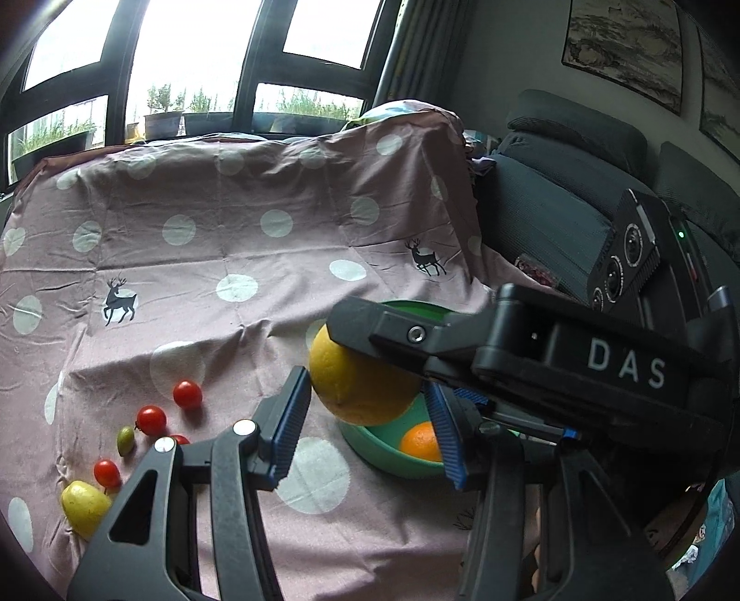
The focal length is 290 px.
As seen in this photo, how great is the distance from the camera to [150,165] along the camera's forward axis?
392 millimetres

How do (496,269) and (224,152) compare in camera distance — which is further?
(496,269)

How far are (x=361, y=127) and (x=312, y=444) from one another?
2.362ft

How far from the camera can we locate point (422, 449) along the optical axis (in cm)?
20.9

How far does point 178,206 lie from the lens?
430mm

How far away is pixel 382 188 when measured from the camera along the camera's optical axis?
0.62m

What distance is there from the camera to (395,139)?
62.5cm

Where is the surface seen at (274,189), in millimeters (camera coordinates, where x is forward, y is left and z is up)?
(552, 207, 244)

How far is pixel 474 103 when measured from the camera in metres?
1.05

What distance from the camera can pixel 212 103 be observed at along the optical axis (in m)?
0.85

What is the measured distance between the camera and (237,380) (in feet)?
0.89

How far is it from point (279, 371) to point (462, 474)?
238 mm

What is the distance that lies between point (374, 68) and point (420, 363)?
1.55m

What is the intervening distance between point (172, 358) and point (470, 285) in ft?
1.88

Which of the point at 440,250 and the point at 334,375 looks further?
the point at 440,250

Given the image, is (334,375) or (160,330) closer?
(334,375)

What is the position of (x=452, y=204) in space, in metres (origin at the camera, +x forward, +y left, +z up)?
(0.642, -0.198, 0.239)
